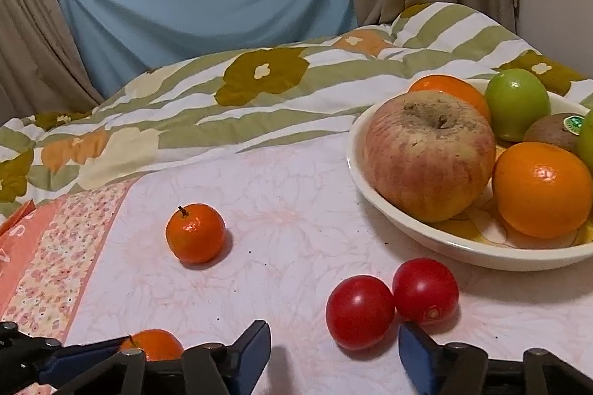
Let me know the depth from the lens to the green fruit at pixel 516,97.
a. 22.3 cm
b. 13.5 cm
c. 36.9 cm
a
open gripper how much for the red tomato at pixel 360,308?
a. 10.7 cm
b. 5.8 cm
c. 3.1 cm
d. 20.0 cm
c
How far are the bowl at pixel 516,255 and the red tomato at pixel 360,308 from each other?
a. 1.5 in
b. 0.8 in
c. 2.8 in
c
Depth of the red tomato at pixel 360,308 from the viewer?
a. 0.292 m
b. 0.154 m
b
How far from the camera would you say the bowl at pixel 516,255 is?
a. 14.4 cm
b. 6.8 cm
a
